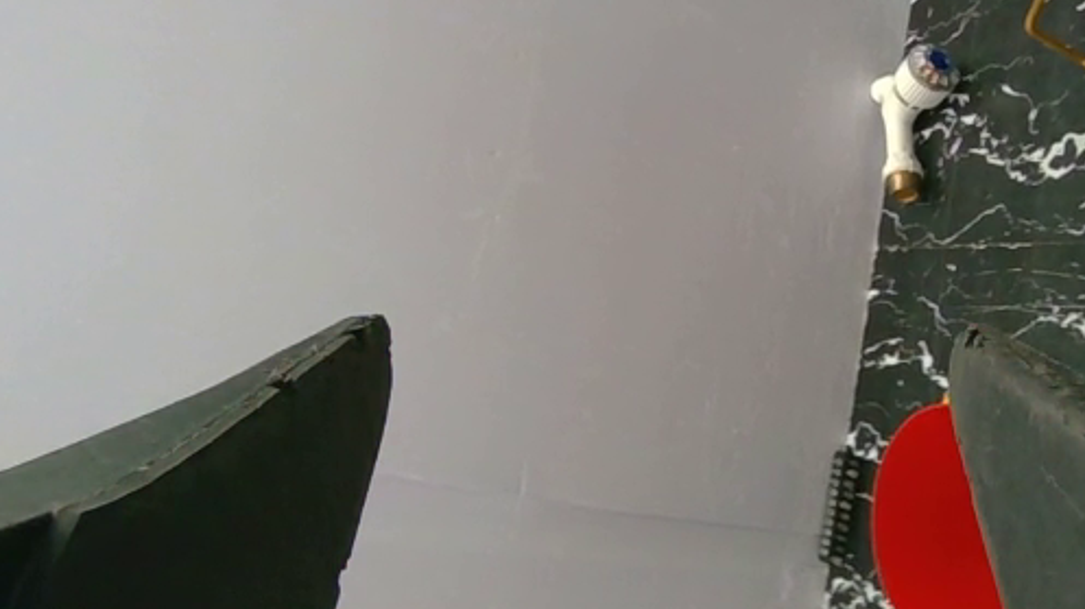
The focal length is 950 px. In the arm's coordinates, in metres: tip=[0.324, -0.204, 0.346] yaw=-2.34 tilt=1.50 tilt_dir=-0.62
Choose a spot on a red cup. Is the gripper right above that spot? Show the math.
Red cup: pixel (926, 529)
Where the gripper would land: right of the image
Gap right in the image ≈ -0.167 m
Gap up in the image ≈ 0.022 m
Image right, in the arm's axes = (cos(yaw), sin(yaw)) = (cos(-2.34), sin(-2.34)) = (-0.696, -0.718)
Image up, in the arm's axes = (-sin(yaw), cos(yaw)) = (0.718, -0.696)
Move = gap right × image right + gap up × image up = -0.167 × (-0.696, -0.718) + 0.022 × (0.718, -0.696) = (0.132, 0.105) m
Target = tip + move = (0.324, -0.204) + (0.132, 0.105) = (0.456, -0.099) m
Length of the move = √(0.132² + 0.105²) = 0.169 m
Lined up (within 0.02 m)? 0.169 ≥ 0.02, so no
